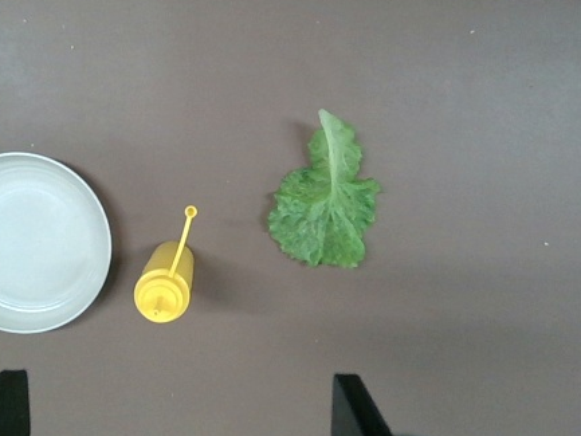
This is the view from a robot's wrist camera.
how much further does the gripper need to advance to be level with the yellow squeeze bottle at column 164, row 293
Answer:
Looks like 0.265 metres.
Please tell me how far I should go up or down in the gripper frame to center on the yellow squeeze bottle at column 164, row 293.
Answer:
It's 0.052 metres down.
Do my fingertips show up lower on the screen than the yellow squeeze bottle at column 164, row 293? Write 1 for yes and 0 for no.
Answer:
1.
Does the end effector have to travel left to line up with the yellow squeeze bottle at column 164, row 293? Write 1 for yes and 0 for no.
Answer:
1
